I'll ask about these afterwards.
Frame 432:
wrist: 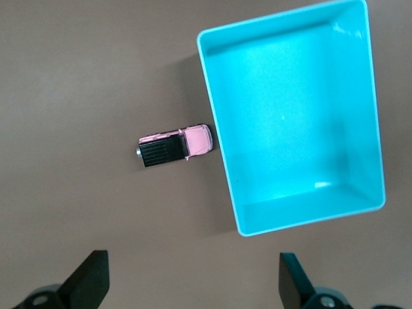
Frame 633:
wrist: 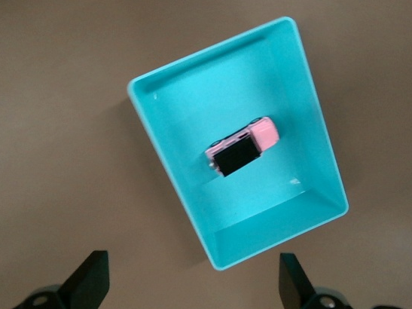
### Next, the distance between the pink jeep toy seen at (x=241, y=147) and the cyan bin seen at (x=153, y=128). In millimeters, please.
149 millimeters

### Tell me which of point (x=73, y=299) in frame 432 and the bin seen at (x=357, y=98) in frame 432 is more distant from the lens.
The bin seen at (x=357, y=98) in frame 432

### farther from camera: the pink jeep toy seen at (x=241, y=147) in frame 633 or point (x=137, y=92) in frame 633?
The pink jeep toy seen at (x=241, y=147) in frame 633

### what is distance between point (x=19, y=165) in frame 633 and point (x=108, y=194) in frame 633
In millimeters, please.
149 millimeters

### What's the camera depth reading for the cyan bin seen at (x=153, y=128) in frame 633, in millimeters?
421 millimeters

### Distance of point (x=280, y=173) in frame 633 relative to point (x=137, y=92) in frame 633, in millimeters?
296 millimeters

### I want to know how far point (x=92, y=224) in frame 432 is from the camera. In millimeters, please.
563 millimeters

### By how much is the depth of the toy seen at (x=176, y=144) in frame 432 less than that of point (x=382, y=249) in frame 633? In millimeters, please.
98 millimeters

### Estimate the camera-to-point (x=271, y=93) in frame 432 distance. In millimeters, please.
508 millimeters

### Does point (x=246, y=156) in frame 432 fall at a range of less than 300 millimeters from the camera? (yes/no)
No

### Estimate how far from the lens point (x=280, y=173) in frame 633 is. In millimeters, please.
541 millimeters

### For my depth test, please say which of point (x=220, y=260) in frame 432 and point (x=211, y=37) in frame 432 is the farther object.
Point (x=220, y=260) in frame 432

